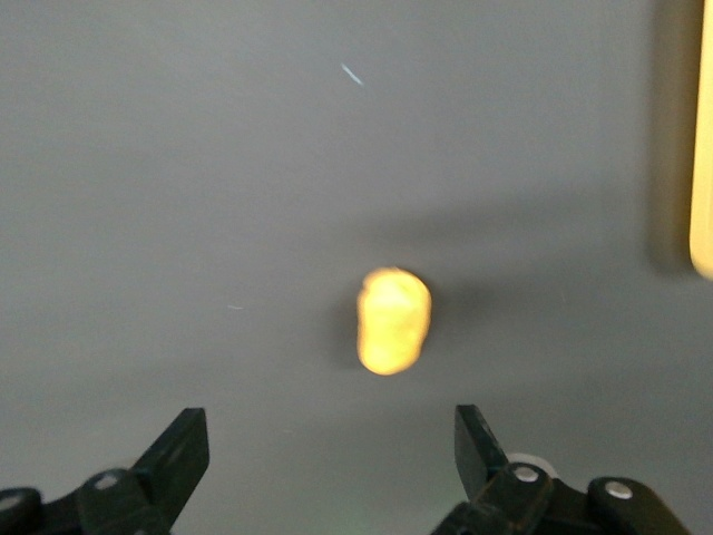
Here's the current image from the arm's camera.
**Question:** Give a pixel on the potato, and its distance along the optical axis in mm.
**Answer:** x=394, y=319, 346 millimeters

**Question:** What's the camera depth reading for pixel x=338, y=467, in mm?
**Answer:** About 453 millimeters.

